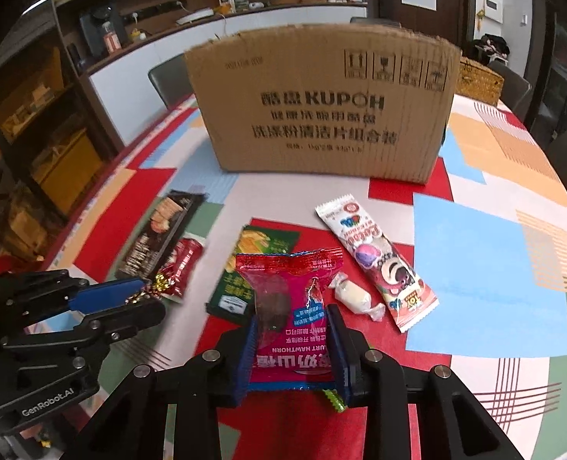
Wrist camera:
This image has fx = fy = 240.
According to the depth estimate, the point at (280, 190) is 24.6 centimeters from the camera.
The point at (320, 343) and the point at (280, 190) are 18.0 centimeters apart.
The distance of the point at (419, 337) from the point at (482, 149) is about 31.7 centimeters.
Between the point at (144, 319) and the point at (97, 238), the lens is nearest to the point at (144, 319).
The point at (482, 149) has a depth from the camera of 25.7 centimeters.
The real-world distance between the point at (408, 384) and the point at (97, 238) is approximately 36.2 centimeters.
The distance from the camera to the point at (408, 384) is 5.9 centimeters.
